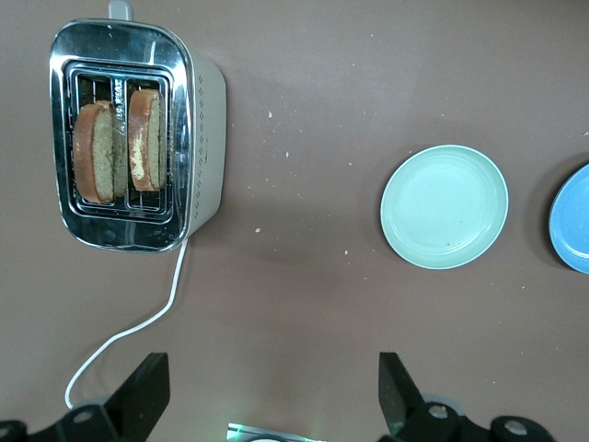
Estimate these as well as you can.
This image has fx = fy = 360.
Prompt: How far does the camera sit from the spot at pixel (472, 104)?
Response: 534 millimetres

Prompt: How far does the camera sit from the spot at pixel (302, 107)?
Response: 541 millimetres

Prompt: How far does the camera sit from the spot at pixel (213, 134)?
Response: 463 millimetres

Prompt: How far does the camera sit from the spot at pixel (163, 134)?
Response: 377 millimetres

Prompt: How far does the camera sit from the spot at pixel (329, 41)?
Response: 517 millimetres

Prompt: How far does the camera sit from the spot at pixel (168, 92)?
Response: 369 millimetres

Prompt: What's the depth to the spot at pixel (359, 191)?
Response: 571 millimetres

